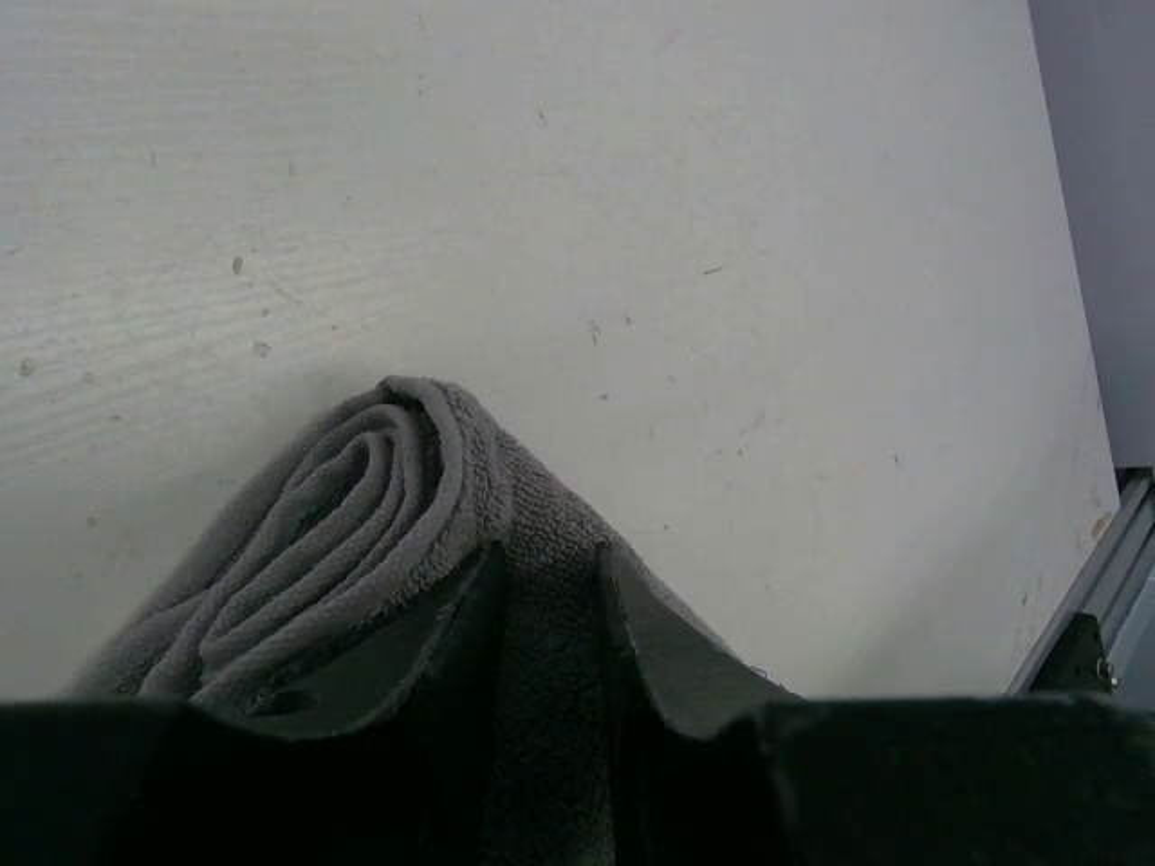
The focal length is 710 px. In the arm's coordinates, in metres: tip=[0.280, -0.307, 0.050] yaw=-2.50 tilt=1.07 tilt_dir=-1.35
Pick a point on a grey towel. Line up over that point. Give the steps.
Grey towel: pixel (406, 479)
Where the gripper would land: (550, 554)
Offset right in the picture ≈ -0.028 m
Offset up in the picture ≈ 0.016 m
Picture right, in the arm's axes = (cos(yaw), sin(yaw)) = (cos(-2.50), sin(-2.50)) = (-0.801, -0.598)
Picture up, in the arm's axes = (-sin(yaw), cos(yaw)) = (0.598, -0.801)
Move = offset right * picture right + offset up * picture up = -0.028 * (-0.801, -0.598) + 0.016 * (0.598, -0.801) = (0.032, 0.004) m
Target = tip + move = (0.280, -0.307) + (0.032, 0.004) = (0.312, -0.303) m
Length of the move = sqrt(0.032^2 + 0.004^2) = 0.032 m
Lined up already (within 0.02 m)? 0.032 >= 0.02, so no
